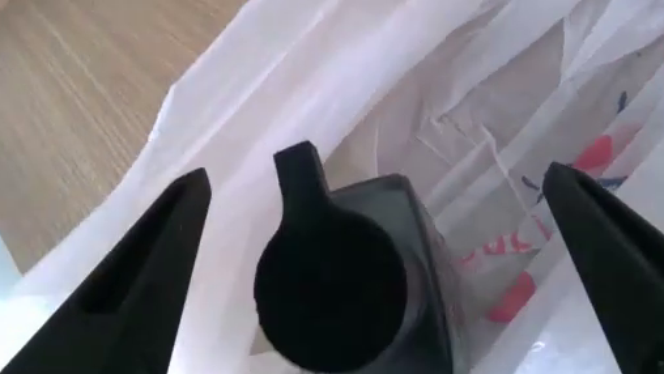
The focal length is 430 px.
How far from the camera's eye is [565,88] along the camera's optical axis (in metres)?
0.179

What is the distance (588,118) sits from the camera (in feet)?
0.576

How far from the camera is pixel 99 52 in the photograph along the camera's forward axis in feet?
1.082

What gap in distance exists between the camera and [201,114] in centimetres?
20.3

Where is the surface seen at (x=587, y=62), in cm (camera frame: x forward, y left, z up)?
(17.5, -10.6, 5.2)

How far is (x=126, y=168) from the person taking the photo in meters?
0.280

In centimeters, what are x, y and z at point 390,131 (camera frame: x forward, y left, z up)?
(21.6, -3.0, 2.8)

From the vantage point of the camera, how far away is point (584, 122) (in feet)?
0.577

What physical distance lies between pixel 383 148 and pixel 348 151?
0.019m

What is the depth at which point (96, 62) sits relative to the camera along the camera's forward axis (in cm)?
32.8

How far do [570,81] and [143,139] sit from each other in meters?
0.250

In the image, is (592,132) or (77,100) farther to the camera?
(77,100)

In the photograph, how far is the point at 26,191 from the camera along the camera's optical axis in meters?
0.303

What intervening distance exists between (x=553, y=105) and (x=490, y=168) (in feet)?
0.121

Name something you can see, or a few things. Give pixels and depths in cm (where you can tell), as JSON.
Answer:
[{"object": "bag", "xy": [537, 139], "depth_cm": 18.0}, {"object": "black cap", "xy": [354, 296]}]

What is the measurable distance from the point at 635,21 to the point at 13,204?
1.253 ft

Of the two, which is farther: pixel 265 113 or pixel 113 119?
pixel 113 119
